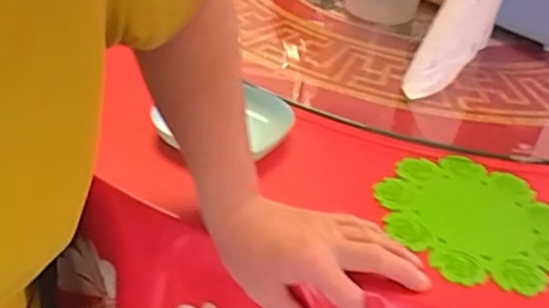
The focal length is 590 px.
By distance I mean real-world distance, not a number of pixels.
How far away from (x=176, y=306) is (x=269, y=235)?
14.4 centimetres

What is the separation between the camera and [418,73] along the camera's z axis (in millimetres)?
698

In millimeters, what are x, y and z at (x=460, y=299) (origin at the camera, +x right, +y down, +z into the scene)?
(142, 112, 453)

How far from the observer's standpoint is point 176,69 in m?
0.446

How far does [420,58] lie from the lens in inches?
27.46

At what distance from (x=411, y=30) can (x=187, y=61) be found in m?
0.521

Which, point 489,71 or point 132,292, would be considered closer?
point 132,292

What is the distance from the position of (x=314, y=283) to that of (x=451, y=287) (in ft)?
0.359

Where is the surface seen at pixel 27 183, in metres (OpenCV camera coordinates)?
(-0.101, 0.012, 0.243)

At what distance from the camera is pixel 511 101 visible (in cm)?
72.3

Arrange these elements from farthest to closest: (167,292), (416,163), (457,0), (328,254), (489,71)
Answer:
(489,71)
(457,0)
(416,163)
(167,292)
(328,254)

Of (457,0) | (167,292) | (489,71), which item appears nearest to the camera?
(167,292)

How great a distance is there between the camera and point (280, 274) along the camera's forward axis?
17.31 inches

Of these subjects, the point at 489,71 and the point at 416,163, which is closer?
the point at 416,163

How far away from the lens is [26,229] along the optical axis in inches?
9.78

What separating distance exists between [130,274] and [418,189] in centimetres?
27.7

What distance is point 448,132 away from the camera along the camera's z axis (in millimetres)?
818

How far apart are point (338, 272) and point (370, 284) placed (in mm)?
28

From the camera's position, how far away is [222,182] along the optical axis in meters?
0.454

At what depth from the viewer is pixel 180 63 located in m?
0.443

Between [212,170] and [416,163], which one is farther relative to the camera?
[416,163]

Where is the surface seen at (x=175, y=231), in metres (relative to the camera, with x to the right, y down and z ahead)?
(-0.081, 0.063, 0.486)

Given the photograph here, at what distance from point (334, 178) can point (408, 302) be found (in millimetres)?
242
